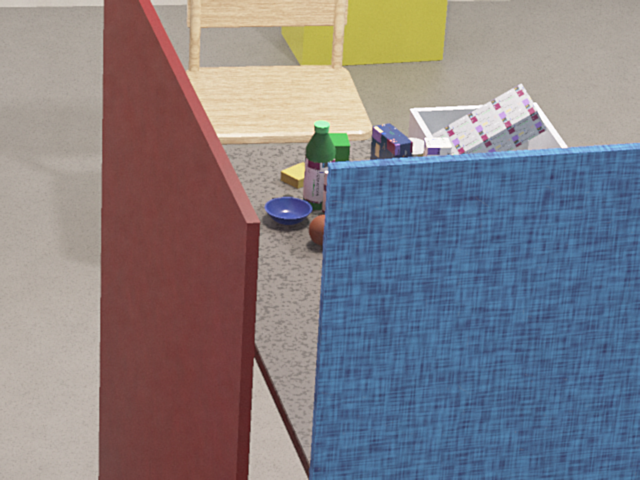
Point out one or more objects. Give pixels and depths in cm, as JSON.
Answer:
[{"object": "bowl", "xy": [288, 210], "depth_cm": 455.3}]

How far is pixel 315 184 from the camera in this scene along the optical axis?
14.926 feet

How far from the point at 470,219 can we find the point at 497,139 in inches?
38.02

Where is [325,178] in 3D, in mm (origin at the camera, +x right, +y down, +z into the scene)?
(10, -117, 4532)

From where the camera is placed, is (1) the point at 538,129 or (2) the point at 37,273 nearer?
(1) the point at 538,129

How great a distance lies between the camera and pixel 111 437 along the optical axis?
488.0cm

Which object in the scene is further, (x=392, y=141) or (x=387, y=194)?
(x=392, y=141)

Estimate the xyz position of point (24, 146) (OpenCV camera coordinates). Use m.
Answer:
(-0.848, -0.268, 6.861)

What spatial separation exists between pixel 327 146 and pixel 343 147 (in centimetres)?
17.8

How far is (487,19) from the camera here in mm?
7895

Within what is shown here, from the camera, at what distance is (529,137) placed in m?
4.55

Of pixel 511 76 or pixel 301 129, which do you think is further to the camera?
pixel 511 76

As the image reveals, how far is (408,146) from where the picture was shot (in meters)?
4.43

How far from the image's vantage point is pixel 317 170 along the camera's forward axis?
4.54 meters

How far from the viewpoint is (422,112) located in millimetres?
4719

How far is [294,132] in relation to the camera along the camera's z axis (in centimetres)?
595.9

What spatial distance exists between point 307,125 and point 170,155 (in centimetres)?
198.5

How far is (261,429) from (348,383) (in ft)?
6.39
